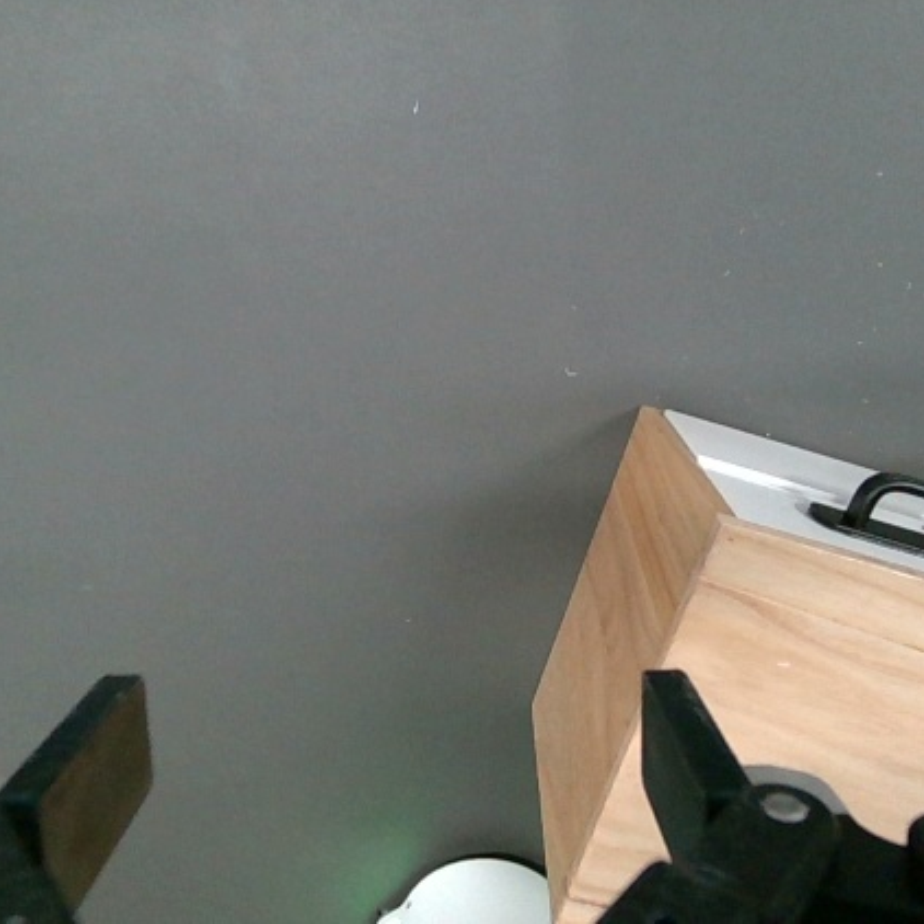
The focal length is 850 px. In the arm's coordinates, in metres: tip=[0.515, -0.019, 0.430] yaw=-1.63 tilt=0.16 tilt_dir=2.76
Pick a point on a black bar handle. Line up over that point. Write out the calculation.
Black bar handle: pixel (879, 484)
Spot straight below the gripper: (467, 348)
Gap right in the picture ≈ 0.218 m
Gap up in the picture ≈ -0.047 m
Picture right, in the arm's axes = (cos(yaw), sin(yaw)) = (cos(-1.63), sin(-1.63)) = (-0.059, -0.998)
Picture up, in the arm's axes = (-sin(yaw), cos(yaw)) = (0.998, -0.059)
Move = gap right × picture right + gap up × picture up = 0.218 × (-0.059, -0.998) + (-0.047) × (0.998, -0.059) = (-0.060, -0.215) m
New position = tip + move = (0.515, -0.019) + (-0.060, -0.215) = (0.455, -0.234) m
Distance to move = √((-0.060)² + (-0.215)²) = 0.223 m
Already lined up (within 0.02 m)? 0.223 ≥ 0.02, so no
